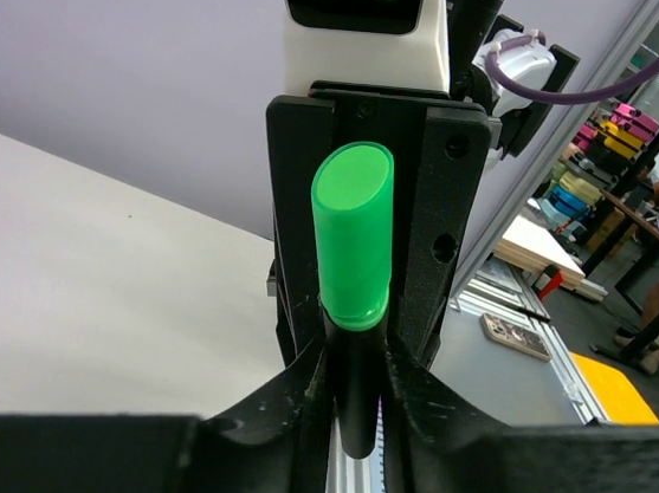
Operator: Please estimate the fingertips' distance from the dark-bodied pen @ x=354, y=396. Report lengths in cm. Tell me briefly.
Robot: Around 2.7 cm to the dark-bodied pen @ x=354, y=396.
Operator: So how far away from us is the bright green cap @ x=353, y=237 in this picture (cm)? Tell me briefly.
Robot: It's about 9.3 cm away.
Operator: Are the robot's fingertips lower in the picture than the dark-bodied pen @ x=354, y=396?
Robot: No.
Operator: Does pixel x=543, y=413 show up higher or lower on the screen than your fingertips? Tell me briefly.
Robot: Pixel x=543, y=413 is lower in the photo.
